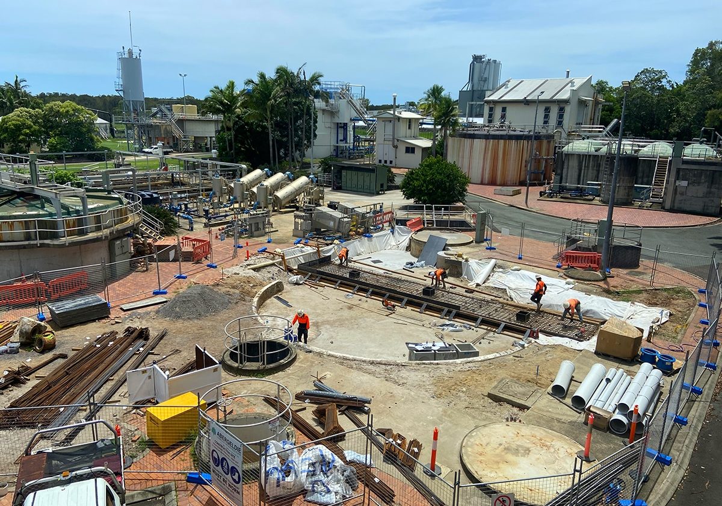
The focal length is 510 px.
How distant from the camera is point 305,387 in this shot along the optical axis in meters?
13.6

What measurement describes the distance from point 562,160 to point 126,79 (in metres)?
64.6

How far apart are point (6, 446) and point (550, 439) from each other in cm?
1167

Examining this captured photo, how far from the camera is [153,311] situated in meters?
18.9

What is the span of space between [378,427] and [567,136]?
54.3 m

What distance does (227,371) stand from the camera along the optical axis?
14750 millimetres

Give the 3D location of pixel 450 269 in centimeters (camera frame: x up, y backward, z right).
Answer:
(-84, -2602, 458)

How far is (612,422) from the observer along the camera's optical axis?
1177 centimetres

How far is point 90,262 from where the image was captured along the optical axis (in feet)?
74.2

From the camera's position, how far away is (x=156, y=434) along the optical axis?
34.2 feet

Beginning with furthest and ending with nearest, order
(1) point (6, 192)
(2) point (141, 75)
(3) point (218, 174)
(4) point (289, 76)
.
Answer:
1. (2) point (141, 75)
2. (4) point (289, 76)
3. (3) point (218, 174)
4. (1) point (6, 192)

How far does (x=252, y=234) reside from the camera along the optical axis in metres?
31.5

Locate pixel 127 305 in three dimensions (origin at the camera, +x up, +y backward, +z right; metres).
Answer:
(-1.97, -19.34, -8.86)

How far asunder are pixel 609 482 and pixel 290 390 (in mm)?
7610

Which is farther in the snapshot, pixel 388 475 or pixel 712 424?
pixel 712 424

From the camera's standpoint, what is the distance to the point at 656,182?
43.2 m

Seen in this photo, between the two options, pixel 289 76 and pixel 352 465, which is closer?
pixel 352 465

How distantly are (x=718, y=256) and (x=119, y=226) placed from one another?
3159 centimetres

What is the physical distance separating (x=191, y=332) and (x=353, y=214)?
16.3 metres

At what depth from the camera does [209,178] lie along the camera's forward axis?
46.8 meters

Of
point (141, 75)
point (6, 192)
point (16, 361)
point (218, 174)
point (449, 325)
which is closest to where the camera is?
point (16, 361)

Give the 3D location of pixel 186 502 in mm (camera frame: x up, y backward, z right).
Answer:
(-4439, -9109, -3108)

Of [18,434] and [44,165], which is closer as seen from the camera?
[18,434]
